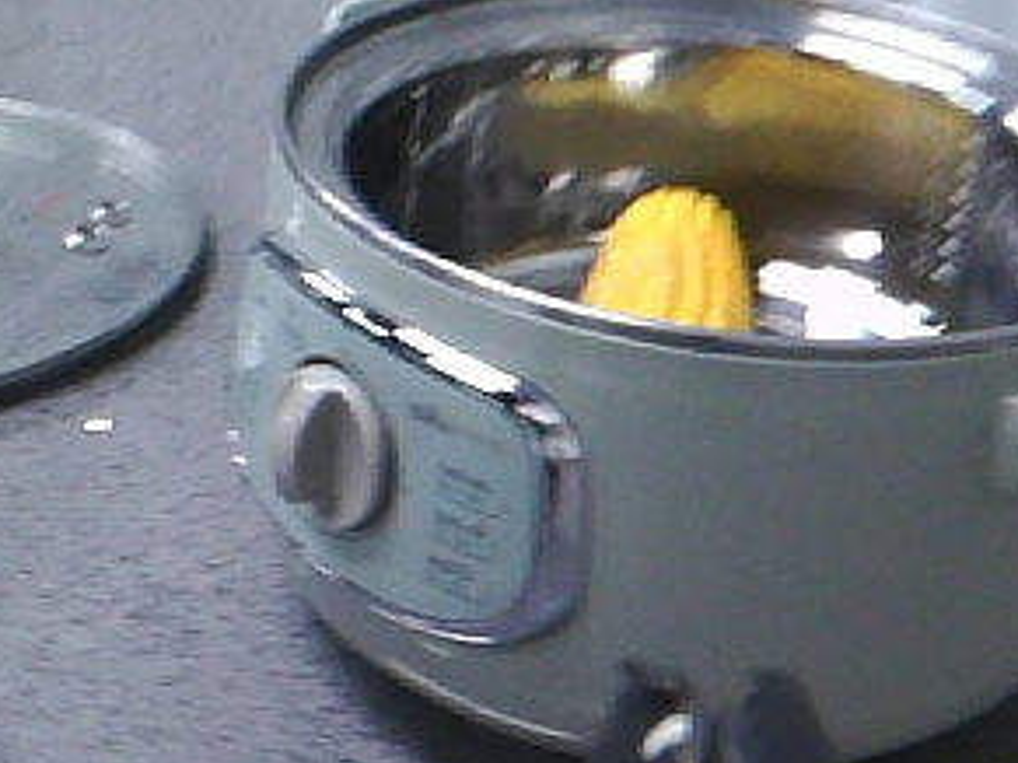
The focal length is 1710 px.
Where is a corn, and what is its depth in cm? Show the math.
Pixel: (669, 264)
Edges: (605, 241), (746, 266)
Apparent span = √((746 - 605)² + (266 - 241)²) = 143 px
Actual span ≈ 4.4 cm
Distance from the camera = focal length × actual span / apparent span = 1710 × 4.4 / 143 = 52.6 cm
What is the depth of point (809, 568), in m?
0.378
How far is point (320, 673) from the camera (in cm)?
44.1
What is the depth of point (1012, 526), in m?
0.393
